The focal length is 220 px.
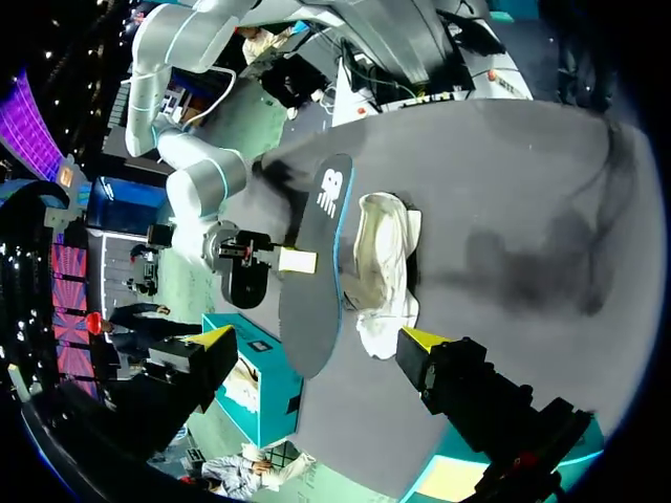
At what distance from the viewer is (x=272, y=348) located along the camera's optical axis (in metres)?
0.542

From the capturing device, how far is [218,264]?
0.305 meters

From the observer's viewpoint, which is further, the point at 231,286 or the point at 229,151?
the point at 229,151

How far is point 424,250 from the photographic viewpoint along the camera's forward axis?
0.376 metres

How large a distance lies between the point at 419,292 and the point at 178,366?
15.17 inches

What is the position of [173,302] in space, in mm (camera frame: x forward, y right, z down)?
(4124, -3528, 1186)

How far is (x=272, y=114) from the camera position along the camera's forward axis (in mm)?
2227

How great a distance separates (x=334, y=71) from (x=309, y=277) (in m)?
1.360

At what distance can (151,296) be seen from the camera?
5.175 meters

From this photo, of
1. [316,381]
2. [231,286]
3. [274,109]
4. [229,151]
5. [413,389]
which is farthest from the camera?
[274,109]

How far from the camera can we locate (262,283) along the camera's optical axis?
1.048 feet

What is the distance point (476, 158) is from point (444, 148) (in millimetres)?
71

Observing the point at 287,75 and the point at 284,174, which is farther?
the point at 287,75

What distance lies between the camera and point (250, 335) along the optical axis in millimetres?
588

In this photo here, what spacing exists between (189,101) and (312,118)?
168.16 inches

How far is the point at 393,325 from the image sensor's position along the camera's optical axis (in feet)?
1.100

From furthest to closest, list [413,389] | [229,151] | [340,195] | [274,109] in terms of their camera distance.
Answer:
1. [274,109]
2. [229,151]
3. [413,389]
4. [340,195]

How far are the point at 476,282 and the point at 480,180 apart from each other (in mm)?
180

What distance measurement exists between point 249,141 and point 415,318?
2.840 m

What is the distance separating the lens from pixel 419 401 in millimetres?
329

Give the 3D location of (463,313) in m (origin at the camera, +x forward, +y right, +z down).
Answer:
(0.314, 0.232, 0.107)

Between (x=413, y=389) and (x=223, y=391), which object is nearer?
(x=413, y=389)

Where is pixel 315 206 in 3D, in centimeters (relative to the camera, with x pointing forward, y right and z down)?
(25.1, -1.4, -5.0)
